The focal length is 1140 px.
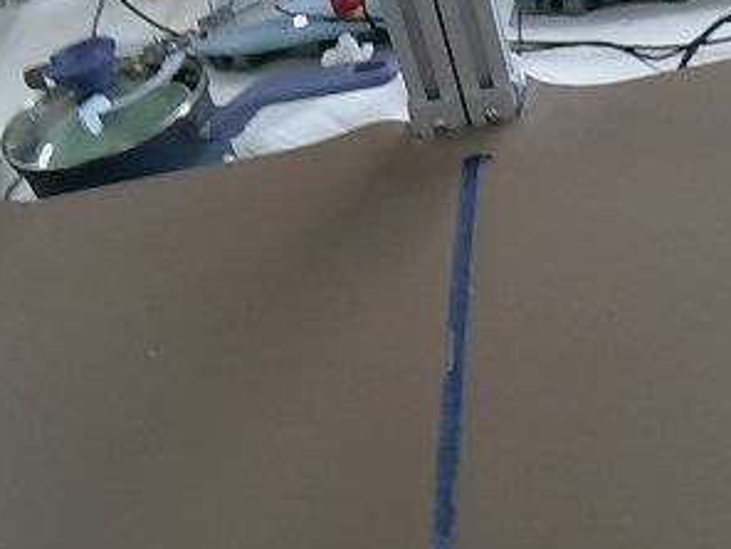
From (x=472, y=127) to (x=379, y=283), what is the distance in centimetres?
13.6

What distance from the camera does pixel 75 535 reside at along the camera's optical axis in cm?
52.8

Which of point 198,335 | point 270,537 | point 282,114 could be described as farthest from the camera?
point 282,114

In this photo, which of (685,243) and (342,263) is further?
(342,263)

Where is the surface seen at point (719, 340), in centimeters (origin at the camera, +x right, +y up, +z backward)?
(15.7, -2.9, -49.7)

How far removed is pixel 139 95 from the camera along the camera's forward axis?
0.889 metres

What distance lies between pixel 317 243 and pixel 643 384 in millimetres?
232

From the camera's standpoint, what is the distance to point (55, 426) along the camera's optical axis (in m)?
0.597

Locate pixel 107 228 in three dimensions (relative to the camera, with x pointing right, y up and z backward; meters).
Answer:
(-0.165, 0.029, -0.745)

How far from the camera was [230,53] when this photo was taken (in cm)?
108.6

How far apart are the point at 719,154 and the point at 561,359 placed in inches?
6.54

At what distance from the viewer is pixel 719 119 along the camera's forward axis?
62.9 cm

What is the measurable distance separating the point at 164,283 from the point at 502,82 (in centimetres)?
22.9

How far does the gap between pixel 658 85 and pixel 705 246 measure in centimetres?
15.9

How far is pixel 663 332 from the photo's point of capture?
511 mm

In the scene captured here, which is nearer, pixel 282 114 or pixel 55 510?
pixel 55 510

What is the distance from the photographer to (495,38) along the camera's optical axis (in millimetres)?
652

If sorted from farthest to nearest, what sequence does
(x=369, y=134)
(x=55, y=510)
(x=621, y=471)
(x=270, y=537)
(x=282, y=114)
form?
1. (x=282, y=114)
2. (x=369, y=134)
3. (x=55, y=510)
4. (x=270, y=537)
5. (x=621, y=471)

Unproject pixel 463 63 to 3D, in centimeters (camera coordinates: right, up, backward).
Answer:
(5.6, 12.1, -66.2)

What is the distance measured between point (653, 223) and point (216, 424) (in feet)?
0.790

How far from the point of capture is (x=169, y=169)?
880 millimetres

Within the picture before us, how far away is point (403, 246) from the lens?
628 millimetres

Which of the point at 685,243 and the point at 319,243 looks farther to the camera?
the point at 319,243
